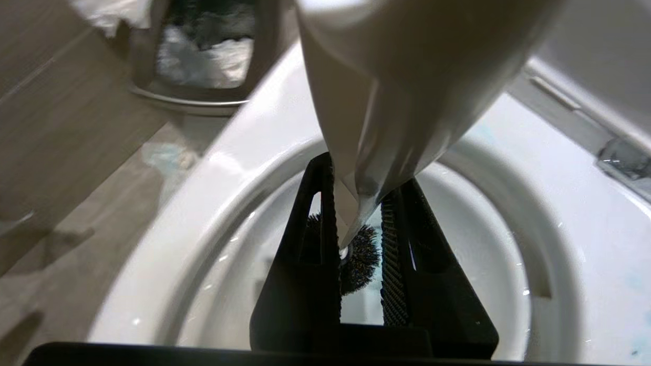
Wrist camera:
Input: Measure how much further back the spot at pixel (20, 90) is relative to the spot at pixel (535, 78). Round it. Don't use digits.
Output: Seven inches.
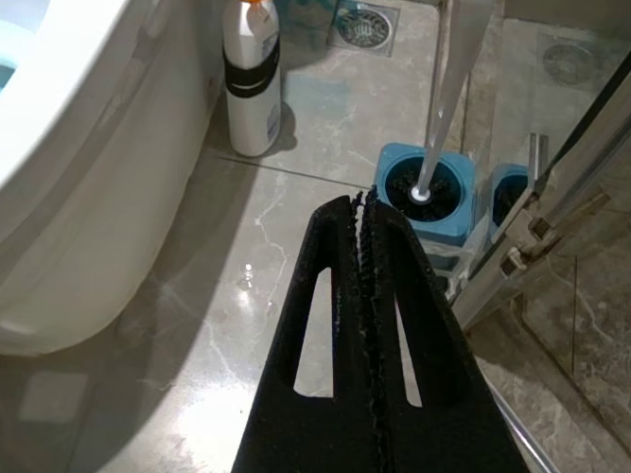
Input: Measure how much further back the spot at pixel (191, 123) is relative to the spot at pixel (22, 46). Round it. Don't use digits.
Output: Eight inches.
